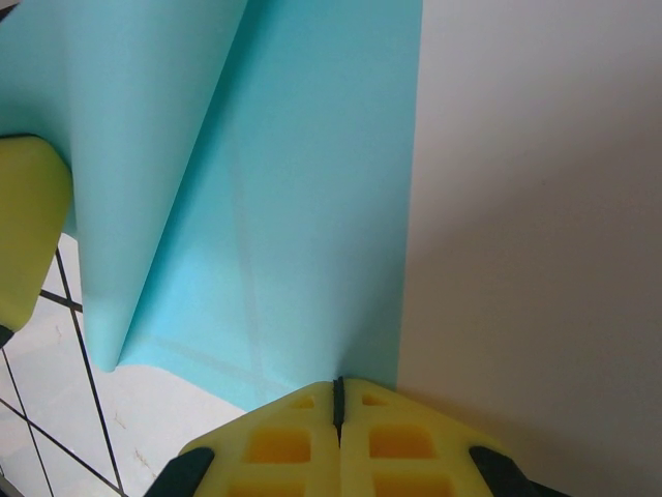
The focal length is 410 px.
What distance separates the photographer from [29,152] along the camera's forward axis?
88 mm

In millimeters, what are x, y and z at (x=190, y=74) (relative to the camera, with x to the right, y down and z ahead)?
(-25, -32, 73)

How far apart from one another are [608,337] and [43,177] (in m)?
0.12

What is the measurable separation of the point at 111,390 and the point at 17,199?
0.357ft

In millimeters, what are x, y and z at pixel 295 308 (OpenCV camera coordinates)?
(-8, 13, 95)

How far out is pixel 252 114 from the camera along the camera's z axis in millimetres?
84

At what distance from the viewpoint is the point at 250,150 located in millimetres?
87

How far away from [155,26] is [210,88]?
0.052 ft

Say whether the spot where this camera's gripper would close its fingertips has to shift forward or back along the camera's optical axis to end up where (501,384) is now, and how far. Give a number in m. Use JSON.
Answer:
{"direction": "back", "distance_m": 0.020}

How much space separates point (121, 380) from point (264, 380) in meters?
0.08

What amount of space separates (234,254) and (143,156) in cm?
3.1

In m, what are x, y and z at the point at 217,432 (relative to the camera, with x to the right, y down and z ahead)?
(-0.019, 0.030, 0.069)

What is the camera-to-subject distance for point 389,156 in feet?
0.23

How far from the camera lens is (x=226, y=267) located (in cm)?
10.4

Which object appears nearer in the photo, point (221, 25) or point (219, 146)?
point (221, 25)

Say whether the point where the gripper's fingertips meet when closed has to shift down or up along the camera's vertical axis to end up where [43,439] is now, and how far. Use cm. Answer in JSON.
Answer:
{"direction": "down", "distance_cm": 7.6}

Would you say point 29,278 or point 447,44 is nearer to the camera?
point 447,44

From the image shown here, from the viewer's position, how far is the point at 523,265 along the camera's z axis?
6.5 cm

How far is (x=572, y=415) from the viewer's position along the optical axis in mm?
67

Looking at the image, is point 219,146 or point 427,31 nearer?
point 427,31

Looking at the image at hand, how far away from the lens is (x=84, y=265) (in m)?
0.11

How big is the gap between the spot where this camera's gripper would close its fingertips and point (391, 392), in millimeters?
17

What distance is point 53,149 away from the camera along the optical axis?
0.10m

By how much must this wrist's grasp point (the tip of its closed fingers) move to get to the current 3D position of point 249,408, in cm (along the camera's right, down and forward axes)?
(-2.5, 1.0, 2.3)

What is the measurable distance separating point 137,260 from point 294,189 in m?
0.05
